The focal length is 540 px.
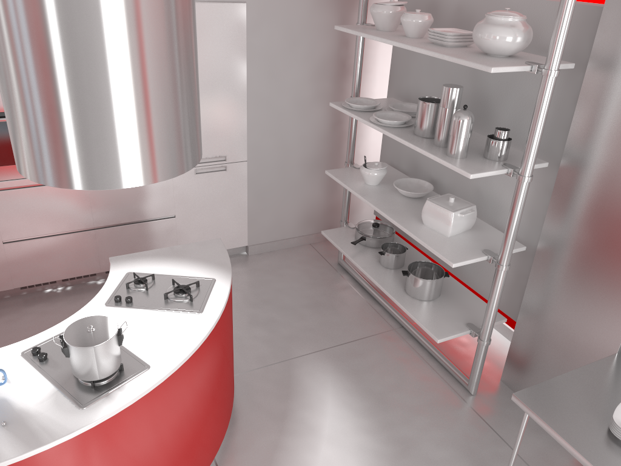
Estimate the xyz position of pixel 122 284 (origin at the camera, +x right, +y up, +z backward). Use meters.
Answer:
(-0.91, -0.25, -2.61)

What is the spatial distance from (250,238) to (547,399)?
2.85 meters

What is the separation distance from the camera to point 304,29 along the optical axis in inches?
159

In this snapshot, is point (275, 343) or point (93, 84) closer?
point (93, 84)

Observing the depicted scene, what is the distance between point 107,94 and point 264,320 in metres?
2.51

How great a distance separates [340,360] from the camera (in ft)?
11.6

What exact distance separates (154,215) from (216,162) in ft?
2.03

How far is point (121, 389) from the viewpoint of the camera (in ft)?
6.56

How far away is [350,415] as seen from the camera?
3.10 m

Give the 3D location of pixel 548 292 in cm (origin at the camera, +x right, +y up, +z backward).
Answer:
(131, -33, -297)

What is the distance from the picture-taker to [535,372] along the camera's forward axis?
124 inches

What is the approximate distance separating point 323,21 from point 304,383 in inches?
104

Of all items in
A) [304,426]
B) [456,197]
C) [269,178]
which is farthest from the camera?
[269,178]

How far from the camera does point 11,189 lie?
3.61 metres

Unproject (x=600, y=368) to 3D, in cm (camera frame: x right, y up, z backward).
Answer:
(137, -64, -254)

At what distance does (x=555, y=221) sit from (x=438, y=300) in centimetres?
93

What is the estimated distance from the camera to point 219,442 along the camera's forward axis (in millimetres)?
2732

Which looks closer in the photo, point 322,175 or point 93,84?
point 93,84

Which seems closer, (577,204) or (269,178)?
(577,204)

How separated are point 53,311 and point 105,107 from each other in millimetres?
2715

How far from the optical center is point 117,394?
6.50 ft

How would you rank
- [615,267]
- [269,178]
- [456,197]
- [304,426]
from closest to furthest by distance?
[615,267] < [304,426] < [456,197] < [269,178]

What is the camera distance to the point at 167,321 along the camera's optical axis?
2.38 metres
